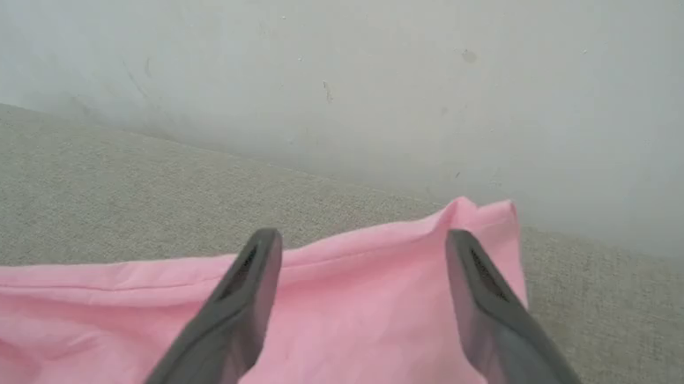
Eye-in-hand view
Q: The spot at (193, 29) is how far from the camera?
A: Roughly 39.0 cm
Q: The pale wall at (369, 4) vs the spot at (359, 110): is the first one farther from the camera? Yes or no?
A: No
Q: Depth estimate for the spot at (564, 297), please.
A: Roughly 22.1 cm
